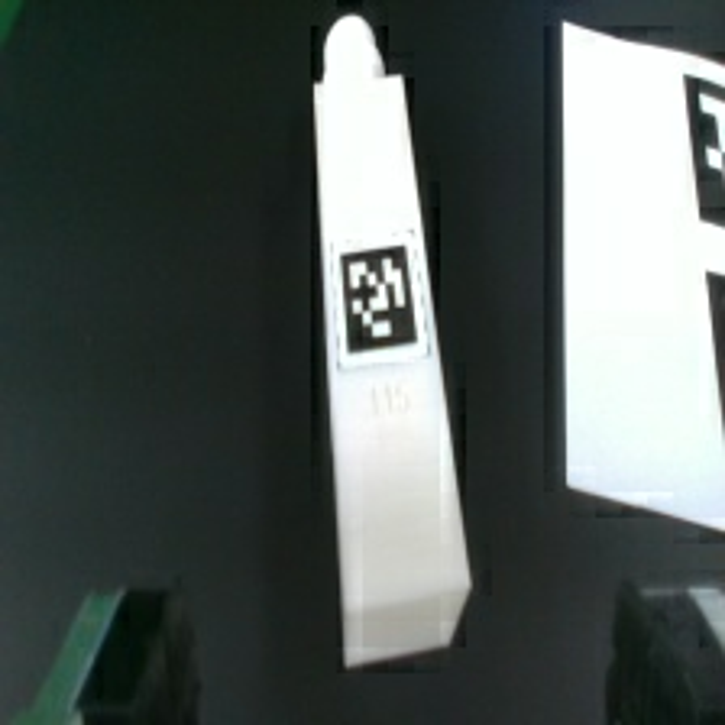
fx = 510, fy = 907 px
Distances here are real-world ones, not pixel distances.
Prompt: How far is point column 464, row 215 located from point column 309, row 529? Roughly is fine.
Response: 0.09 metres.

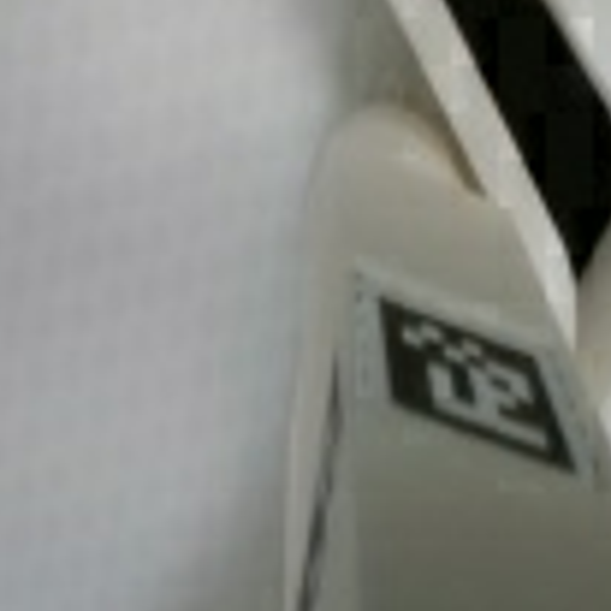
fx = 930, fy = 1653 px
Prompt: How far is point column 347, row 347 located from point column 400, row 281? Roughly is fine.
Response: 0.02 metres.

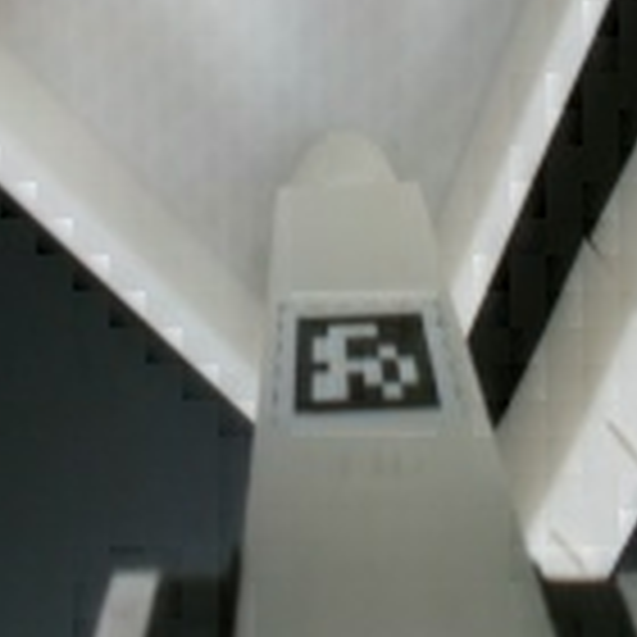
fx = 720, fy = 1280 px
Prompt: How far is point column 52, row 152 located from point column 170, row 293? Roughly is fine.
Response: 0.03 metres.

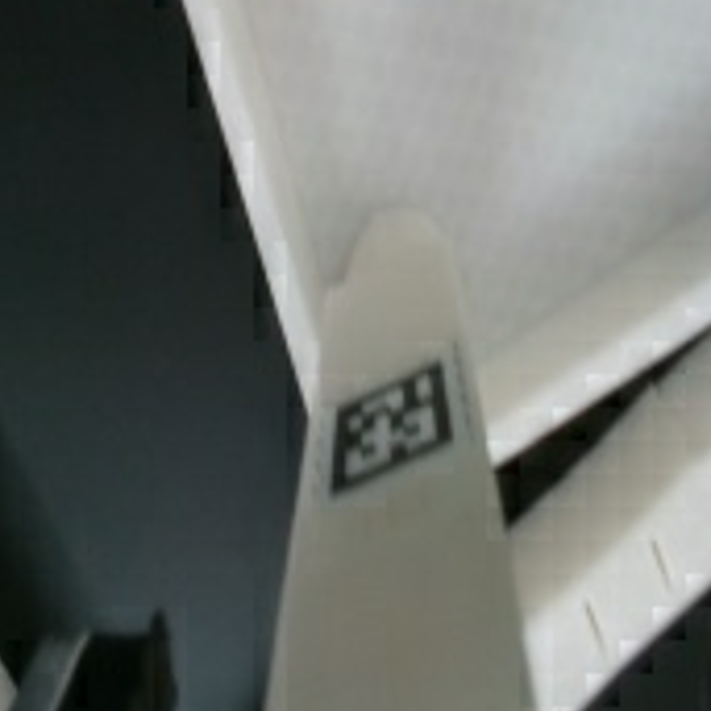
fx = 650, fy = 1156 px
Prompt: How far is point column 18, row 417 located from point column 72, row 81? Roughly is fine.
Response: 0.06 metres.

